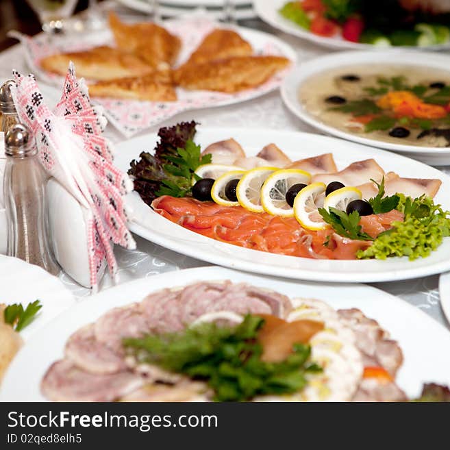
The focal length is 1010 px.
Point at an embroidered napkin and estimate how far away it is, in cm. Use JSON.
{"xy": [185, 100], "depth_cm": 121.9}
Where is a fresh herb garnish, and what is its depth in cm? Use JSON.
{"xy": [226, 359], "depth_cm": 74.8}
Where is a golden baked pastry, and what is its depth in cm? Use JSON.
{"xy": [230, 72], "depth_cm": 124.0}
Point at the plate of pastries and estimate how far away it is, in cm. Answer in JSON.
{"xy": [165, 66], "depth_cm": 129.5}
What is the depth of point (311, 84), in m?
1.25
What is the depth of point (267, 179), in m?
0.97
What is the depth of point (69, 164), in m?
0.85
